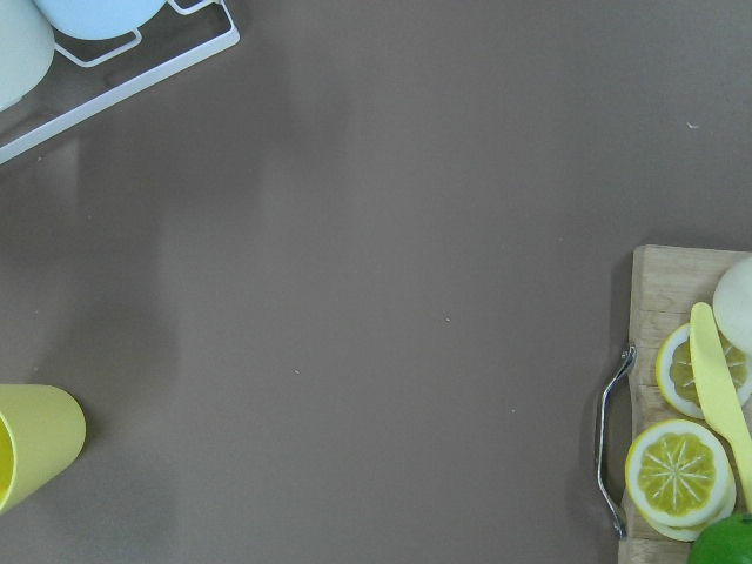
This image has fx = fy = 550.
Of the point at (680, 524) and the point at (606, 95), the point at (680, 524) is higher.
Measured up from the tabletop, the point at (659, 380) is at 19 millimeters.
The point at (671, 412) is 17 millimeters above the tabletop.
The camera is 348 millimeters above the tabletop.
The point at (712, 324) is 23 millimeters above the tabletop.
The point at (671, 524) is 32 millimeters above the tabletop.
